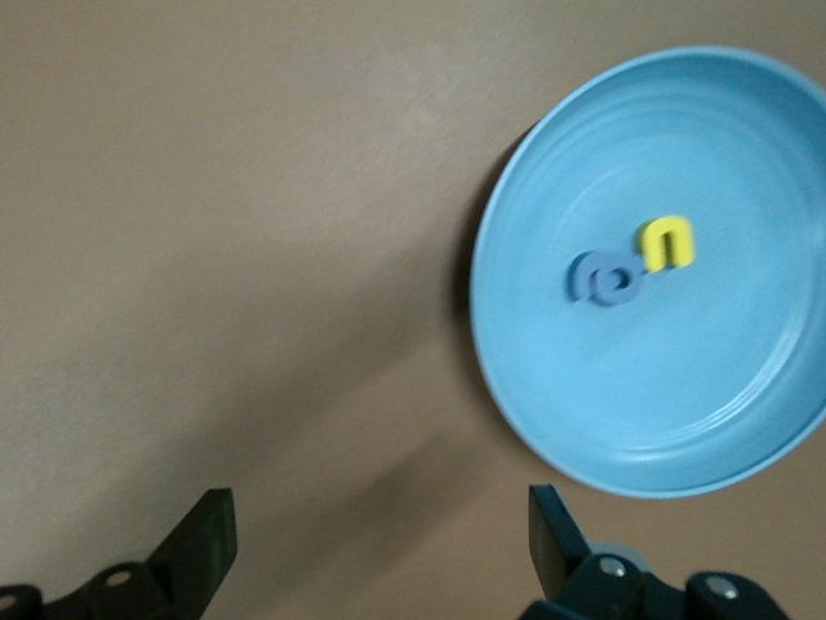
> Need to know: does aligning with the blue letter at (604, 278) require a leftward move of the jaws? (yes/no)
No.
> How deep is the blue letter at (604, 278) relative to the fingertips, in the gripper's pointing direction? A rough figure will do.
~73 mm.
